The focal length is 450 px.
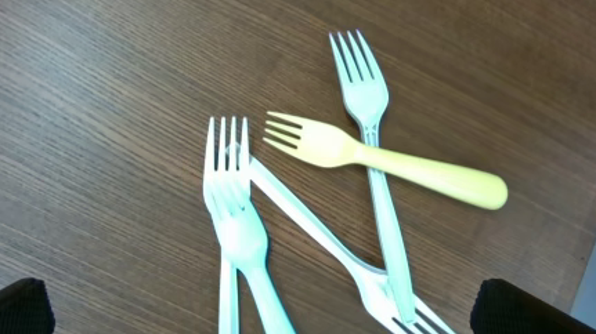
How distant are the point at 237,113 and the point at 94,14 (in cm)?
10.2

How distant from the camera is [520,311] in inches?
3.29

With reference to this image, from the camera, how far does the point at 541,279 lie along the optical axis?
0.979ft

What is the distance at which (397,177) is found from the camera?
0.282 m

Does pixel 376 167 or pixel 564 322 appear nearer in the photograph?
pixel 564 322

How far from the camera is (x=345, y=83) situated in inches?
10.48

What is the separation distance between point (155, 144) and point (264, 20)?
0.100 meters

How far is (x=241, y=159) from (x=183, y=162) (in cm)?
3.3

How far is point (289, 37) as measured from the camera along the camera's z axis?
0.896 ft

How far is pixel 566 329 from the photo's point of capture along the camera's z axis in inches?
2.92

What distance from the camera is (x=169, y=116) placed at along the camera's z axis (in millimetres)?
255

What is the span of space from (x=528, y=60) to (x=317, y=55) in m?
0.146

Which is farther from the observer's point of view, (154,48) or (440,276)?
(440,276)

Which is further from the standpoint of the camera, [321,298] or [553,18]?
[553,18]

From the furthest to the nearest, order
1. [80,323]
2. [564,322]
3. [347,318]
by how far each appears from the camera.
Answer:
1. [347,318]
2. [80,323]
3. [564,322]

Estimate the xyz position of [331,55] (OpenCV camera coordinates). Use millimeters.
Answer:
(20, -69, 278)

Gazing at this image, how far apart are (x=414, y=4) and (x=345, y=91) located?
0.271 feet

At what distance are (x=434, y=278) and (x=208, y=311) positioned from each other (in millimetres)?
137

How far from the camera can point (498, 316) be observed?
0.091 metres

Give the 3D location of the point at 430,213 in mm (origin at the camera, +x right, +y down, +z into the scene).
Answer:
(81, 28, 285)

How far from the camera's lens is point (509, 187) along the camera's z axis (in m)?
0.298

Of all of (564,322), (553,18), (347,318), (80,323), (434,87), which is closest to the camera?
(564,322)

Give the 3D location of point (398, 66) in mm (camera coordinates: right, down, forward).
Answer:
(64, -64, 287)
